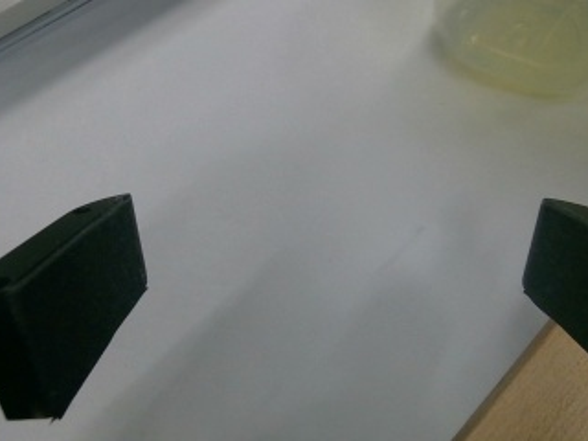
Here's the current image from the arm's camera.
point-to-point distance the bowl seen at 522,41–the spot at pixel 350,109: 8.2 centimeters
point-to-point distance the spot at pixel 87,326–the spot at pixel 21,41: 19.2 centimeters
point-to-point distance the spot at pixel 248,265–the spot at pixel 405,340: 5.3 centimeters
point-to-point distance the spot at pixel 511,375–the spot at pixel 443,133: 8.6 centimeters
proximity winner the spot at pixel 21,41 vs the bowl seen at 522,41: The bowl seen at 522,41
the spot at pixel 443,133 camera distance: 14.8 centimeters
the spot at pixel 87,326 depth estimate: 7.1 centimeters
